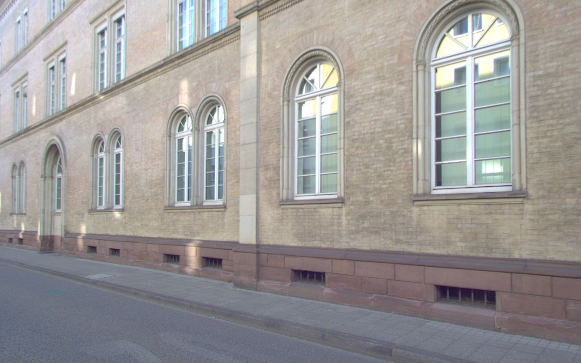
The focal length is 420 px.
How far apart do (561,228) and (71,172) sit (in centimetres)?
1687

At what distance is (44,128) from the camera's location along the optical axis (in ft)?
63.5

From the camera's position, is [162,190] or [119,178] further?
[119,178]

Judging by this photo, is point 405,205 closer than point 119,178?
Yes

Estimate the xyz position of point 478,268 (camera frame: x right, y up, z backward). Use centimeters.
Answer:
(255, -116, -572)

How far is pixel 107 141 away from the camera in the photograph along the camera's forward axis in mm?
14677

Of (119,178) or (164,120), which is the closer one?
(164,120)

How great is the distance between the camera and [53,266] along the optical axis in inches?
541

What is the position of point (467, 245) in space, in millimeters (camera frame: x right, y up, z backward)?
(2481, -880, -5936)

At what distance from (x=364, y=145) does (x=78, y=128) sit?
1353cm

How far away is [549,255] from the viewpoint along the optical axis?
526 cm

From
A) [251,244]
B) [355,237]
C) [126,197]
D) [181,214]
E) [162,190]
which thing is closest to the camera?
[355,237]

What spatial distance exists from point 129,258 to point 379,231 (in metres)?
9.10

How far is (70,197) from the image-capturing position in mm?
16838

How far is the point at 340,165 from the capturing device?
7.50 meters

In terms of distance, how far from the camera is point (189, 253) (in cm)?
1085

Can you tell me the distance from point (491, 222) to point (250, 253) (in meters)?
4.70

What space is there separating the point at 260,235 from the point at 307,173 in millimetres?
1644

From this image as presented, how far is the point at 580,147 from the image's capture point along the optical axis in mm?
5177

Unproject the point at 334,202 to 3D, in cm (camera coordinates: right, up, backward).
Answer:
(78, -37, -749)

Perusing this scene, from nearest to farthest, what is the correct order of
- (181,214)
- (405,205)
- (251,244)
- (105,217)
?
1. (405,205)
2. (251,244)
3. (181,214)
4. (105,217)

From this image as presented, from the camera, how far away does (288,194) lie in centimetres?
836

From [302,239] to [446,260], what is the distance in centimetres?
279
